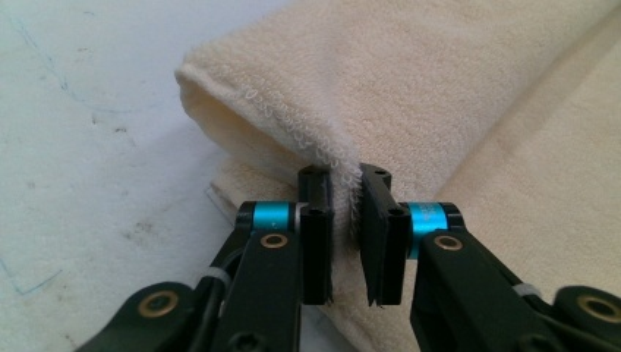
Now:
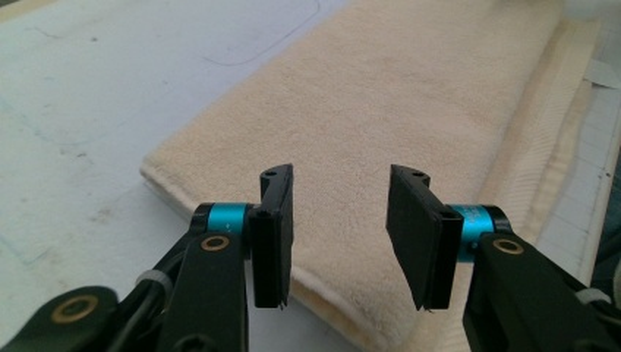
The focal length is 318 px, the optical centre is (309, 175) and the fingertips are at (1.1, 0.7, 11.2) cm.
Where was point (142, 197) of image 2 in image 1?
[202, 212]
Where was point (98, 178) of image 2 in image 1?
[141, 169]
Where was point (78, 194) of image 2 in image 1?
[109, 190]
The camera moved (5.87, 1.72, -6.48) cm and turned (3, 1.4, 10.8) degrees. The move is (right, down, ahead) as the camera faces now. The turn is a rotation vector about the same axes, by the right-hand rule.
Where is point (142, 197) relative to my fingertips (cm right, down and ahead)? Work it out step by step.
In image 1: (202, 212)
Lens distortion: small
With the camera's turn undone = (202, 212) rotated by (-3, -1.4, -10.8) degrees = (203, 250)
Parallax in x = 203 - 142 = 61 px
Pixels from centre = 203 - 309 = -106 px
Depth = (focal length * move right - pixels from centre * move ahead) / parallax = (318 * 5.87 - (-106) * (-6.48)) / 61 = (1866.66 - 686.88) / 61 = 1179.78 / 61 = 19.3 cm
Right of the camera = (x - centre x) * depth / focal length = (142 - 309) * 19.3 / 318 = -10.1 cm
Down from the camera = (y - centre y) * depth / focal length = (197 - 175) * 19.3 / 318 = 1.3 cm
From the fingertips = (right, down, depth) - fingertips = (-10.1, 1.3, 19.3) - (1.1, 0.7, 11.2) = (-11.2, 0.6, 8.1) cm
Would closing now pinch that exact spot? no
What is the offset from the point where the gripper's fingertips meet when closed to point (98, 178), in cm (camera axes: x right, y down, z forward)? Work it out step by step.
In image 1: (141, 169)
Lens distortion: small
With the camera's turn undone = (141, 169) rotated by (-3, -1.4, -10.8) degrees = (134, 218)
Parallax in y = 218 - 178 = 40 px
Pixels from centre = 218 - 175 = 43 px
Depth = (focal length * move down - pixels from centre * move ahead) / parallax = (318 * 1.72 - 43 * (-6.48)) / 40 = (546.96 - (-278.64)) / 40 = 825.6 / 40 = 20.6 cm
Right of the camera = (x - centre x) * depth / focal length = (98 - 309) * 20.6 / 318 = -13.7 cm
Down from the camera = (y - centre y) * depth / focal length = (178 - 175) * 20.6 / 318 = 0.2 cm
From the fingertips = (right, down, depth) - fingertips = (-13.7, 0.2, 20.6) - (1.1, 0.7, 11.2) = (-14.8, -0.5, 9.4) cm
Would closing now pinch that exact spot? no
